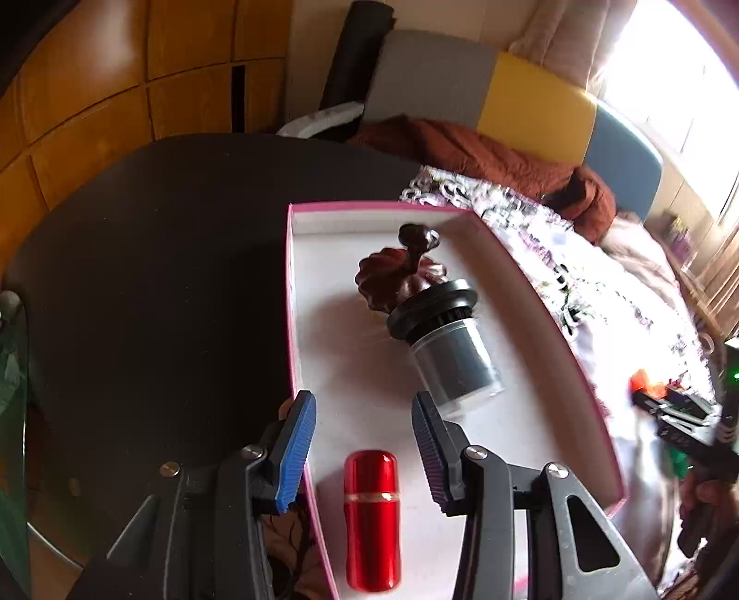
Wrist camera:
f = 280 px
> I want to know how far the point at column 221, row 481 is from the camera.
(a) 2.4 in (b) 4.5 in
(a)
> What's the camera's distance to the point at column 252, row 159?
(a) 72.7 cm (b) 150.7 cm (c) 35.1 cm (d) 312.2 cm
(c)
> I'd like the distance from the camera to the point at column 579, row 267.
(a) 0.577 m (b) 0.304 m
(b)
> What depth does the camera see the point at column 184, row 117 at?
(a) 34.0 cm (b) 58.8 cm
(b)
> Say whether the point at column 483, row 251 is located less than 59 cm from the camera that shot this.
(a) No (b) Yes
(b)
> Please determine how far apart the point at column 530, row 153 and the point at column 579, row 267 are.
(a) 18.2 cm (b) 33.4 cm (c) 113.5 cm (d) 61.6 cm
(d)
